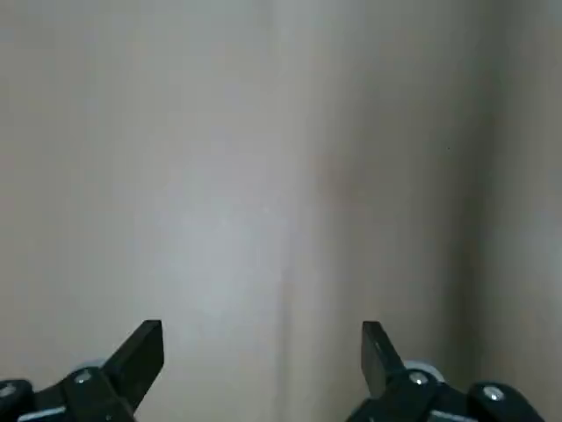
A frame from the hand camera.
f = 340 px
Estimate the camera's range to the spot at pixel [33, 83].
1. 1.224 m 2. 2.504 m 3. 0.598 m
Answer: 3.
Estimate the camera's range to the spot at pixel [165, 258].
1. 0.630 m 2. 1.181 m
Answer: 1.
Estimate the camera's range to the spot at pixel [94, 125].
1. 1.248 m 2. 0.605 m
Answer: 2.
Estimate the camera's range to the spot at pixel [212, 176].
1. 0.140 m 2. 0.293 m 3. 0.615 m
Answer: 3.
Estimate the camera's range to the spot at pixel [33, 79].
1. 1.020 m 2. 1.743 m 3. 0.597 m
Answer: 3.
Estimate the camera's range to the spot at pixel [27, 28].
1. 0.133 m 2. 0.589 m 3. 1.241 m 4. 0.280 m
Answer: 2.
